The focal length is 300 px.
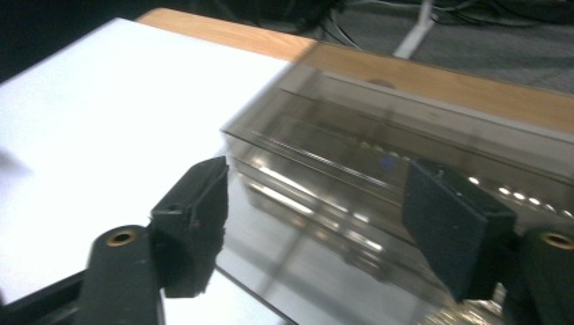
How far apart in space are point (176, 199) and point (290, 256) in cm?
19.5

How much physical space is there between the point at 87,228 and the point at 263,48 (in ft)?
1.20

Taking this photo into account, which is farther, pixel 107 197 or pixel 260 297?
pixel 107 197

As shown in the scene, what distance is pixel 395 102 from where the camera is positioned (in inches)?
10.43

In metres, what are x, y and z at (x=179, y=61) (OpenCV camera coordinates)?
(-0.172, -0.162, 0.472)

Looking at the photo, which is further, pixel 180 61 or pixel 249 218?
pixel 180 61

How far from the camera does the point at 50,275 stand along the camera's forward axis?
26.6 cm

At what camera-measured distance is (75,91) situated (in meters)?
0.46

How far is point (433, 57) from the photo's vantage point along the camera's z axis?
1.39 m

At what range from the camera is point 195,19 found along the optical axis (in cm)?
60.2

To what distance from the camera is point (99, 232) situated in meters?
0.29

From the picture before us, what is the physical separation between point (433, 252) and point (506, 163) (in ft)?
0.67

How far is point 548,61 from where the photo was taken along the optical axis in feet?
4.17

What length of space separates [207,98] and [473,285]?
385 millimetres

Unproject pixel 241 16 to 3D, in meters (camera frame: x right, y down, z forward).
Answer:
(-0.233, -0.754, 1.521)

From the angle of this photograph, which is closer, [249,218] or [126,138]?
[249,218]

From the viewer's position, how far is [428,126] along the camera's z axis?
25.5 centimetres
